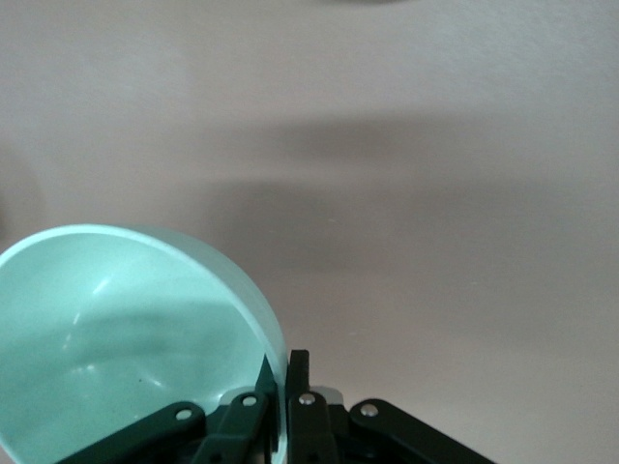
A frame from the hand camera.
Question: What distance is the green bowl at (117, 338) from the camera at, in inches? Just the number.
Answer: 6.9

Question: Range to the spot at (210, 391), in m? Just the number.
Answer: 0.180

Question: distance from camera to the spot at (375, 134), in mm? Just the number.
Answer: 277

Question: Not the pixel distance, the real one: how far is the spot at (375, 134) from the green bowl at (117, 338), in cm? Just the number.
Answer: 21.1

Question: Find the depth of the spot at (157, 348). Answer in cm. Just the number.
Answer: 18.0

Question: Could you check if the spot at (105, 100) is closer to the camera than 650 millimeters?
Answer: Yes

